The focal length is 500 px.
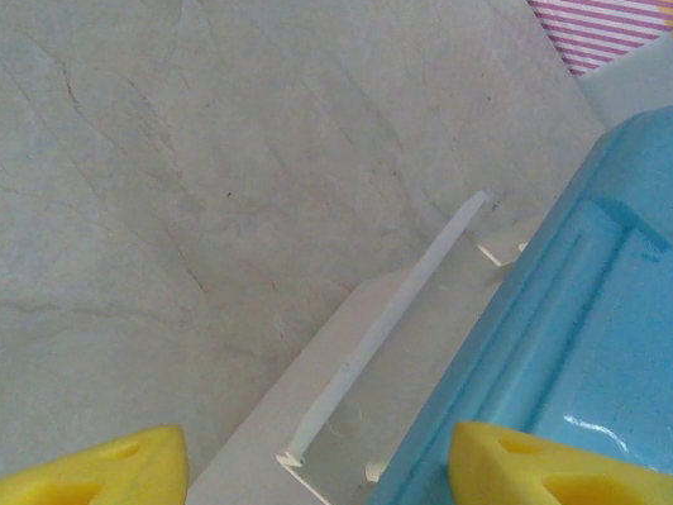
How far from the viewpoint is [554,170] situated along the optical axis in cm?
43.7

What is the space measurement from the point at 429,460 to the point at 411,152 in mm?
278

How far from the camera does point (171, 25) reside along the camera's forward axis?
264 millimetres

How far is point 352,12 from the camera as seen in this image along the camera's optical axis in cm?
33.7

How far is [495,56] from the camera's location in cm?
41.6

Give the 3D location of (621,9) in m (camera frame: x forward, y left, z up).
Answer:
(0.429, -0.239, 0.204)

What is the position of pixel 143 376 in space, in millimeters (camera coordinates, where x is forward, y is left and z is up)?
(228, 91, -58)

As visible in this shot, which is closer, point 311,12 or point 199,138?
point 199,138

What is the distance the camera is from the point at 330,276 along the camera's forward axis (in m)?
0.295

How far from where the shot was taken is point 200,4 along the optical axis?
0.275 m

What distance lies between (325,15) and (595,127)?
0.991 feet

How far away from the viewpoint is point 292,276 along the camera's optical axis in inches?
11.04

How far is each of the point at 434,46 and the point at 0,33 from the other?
282 millimetres

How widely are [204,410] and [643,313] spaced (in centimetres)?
19.4

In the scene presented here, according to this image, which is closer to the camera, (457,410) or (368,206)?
(457,410)

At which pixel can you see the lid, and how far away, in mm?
(624, 337), 116 mm

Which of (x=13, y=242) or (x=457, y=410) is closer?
(x=457, y=410)

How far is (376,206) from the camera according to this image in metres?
0.322
